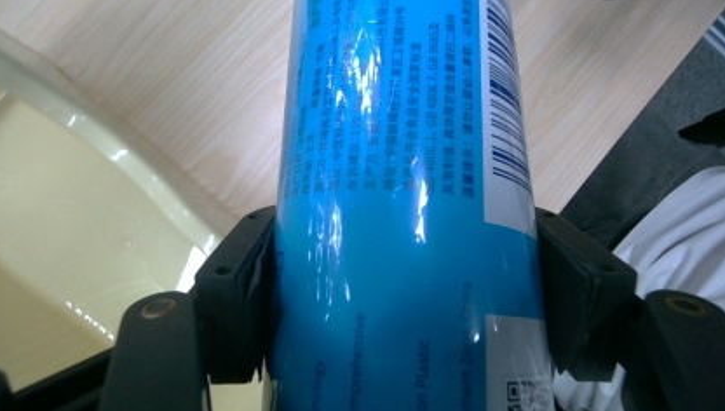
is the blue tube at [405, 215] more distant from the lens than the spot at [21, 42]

nope

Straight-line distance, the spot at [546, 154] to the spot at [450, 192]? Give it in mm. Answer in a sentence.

The actual distance between the spot at [546, 154] and the spot at [450, 192] is close to 301 mm.

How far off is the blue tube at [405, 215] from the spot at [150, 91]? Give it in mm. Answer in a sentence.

The vector from the spot at [150, 91] to the blue tube at [405, 215] has a length of 299 mm.

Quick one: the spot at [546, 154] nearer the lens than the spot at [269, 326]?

nope

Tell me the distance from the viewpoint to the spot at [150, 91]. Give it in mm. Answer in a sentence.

In camera coordinates, the spot at [150, 91] has a depth of 293 mm.

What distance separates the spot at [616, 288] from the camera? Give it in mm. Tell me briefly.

The spot at [616, 288] is at a depth of 68 mm.

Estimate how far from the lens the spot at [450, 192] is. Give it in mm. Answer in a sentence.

The estimated depth of the spot at [450, 192] from the camera is 70 mm.

